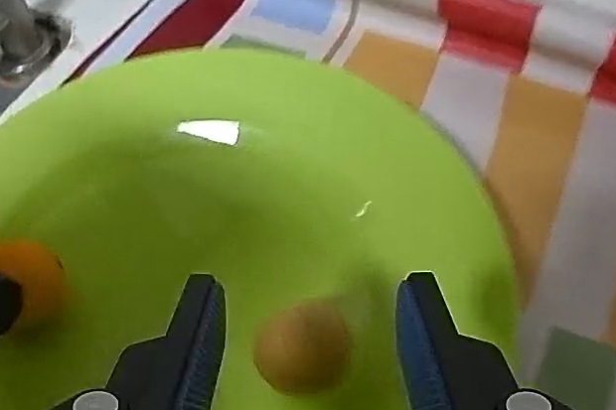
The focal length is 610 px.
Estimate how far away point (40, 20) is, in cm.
33.1
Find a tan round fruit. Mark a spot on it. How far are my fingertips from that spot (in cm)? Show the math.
Where the fingertips would meet: pixel (315, 295), depth ≈ 12.9 cm
Tan round fruit: pixel (304, 344), depth ≈ 16.4 cm
Ahead = object depth - fingertip depth = 16.4 - 12.9 = 3.5 cm
Right of the fingertips ≈ -0.3 cm
Down from the fingertips ≈ 2.5 cm
Straight-line distance = sqrt(ahead^2 + right^2 + down^2) = sqrt(3.5^2 + (-0.3)^2 + 2.5^2) = 4.3 cm
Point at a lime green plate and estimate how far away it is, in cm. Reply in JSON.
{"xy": [203, 179], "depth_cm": 23.0}
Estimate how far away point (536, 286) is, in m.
0.195
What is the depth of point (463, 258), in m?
0.187
